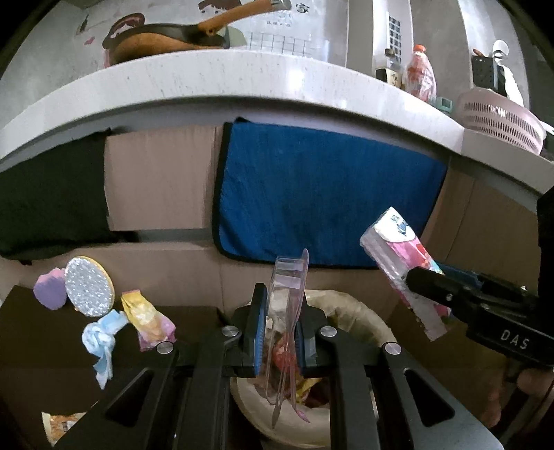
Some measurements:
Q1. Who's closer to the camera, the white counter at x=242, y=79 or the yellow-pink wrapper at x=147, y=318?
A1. the white counter

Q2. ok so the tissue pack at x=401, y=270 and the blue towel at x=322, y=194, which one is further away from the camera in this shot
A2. the blue towel

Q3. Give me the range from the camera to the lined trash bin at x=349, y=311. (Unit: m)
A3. about 0.320 m

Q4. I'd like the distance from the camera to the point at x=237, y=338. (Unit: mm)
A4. about 75 mm

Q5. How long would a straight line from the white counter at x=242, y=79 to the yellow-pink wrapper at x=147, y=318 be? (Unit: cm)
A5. about 32.3 cm

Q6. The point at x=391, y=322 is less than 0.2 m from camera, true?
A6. no

